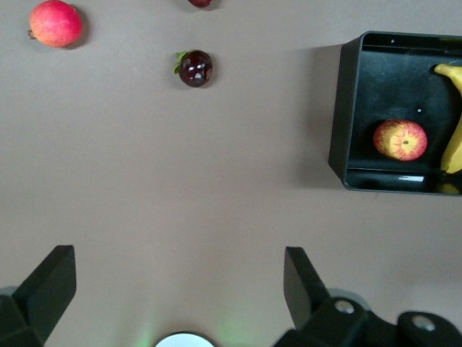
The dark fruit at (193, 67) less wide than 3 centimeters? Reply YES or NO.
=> NO
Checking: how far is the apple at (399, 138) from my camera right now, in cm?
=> I'd say 56.8 centimeters.
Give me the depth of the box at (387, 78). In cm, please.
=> I'd say 61.8 centimeters.
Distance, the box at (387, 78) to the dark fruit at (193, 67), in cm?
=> Roughly 34.0 centimeters in a straight line.
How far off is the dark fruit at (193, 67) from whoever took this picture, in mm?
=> 575 millimeters from the camera.
